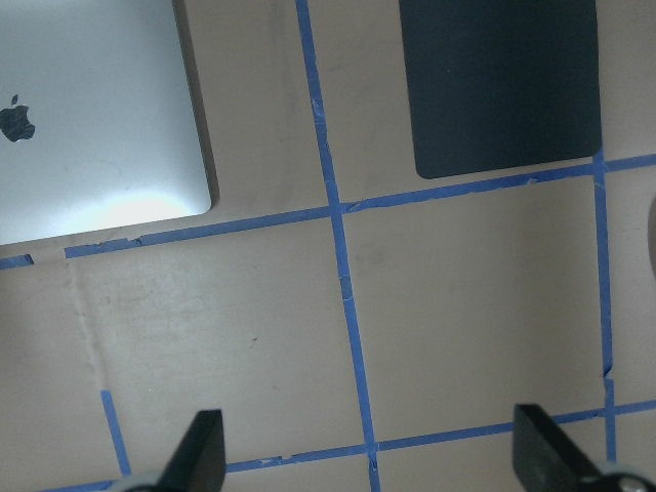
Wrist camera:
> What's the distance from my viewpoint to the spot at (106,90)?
0.405 metres
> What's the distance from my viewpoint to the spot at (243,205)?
0.429 metres
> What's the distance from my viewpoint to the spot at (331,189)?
0.427 metres
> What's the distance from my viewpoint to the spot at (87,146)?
0.413 metres
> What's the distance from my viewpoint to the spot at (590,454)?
0.481 metres
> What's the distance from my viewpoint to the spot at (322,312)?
0.449 metres
